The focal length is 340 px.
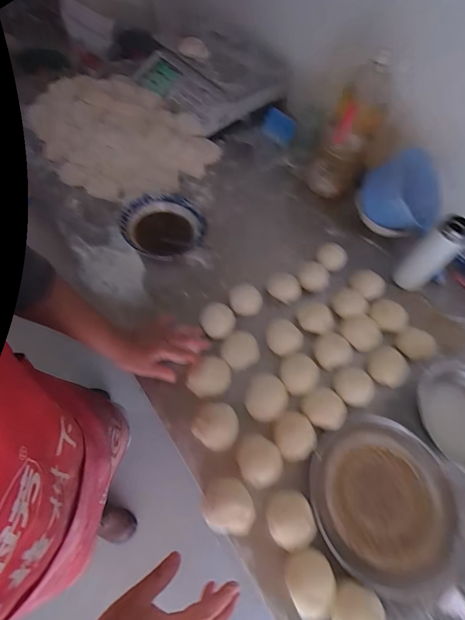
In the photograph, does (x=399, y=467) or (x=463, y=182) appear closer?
(x=399, y=467)

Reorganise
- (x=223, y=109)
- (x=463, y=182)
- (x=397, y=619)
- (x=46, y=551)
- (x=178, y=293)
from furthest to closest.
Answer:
(x=223, y=109) > (x=463, y=182) > (x=178, y=293) > (x=397, y=619) > (x=46, y=551)

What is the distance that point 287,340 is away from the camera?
636mm

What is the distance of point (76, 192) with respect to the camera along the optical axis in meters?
0.77

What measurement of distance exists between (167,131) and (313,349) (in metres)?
0.64

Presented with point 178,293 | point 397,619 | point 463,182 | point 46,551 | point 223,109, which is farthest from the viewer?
point 223,109

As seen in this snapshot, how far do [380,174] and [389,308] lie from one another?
12.86 inches

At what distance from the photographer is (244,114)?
3.120ft

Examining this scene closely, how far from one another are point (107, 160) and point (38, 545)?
0.74 m

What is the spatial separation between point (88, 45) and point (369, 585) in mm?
1679

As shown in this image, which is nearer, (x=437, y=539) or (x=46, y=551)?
(x=46, y=551)

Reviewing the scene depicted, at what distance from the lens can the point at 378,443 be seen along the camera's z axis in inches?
22.94

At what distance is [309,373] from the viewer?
0.61 metres

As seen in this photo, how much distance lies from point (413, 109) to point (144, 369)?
2.447 ft

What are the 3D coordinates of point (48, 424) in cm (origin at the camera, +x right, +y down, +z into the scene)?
(-18.7, 11.6, 34.6)

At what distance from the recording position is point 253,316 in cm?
68.0

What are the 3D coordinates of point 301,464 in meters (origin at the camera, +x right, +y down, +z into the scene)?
(0.111, 0.249, 0.550)

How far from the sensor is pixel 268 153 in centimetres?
95.5

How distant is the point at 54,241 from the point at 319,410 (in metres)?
0.62

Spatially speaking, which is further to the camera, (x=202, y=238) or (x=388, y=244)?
(x=388, y=244)

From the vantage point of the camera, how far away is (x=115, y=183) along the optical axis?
30.32 inches

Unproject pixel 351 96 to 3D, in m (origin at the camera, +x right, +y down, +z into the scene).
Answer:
(0.253, -0.455, 0.726)

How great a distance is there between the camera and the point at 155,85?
3.065 ft
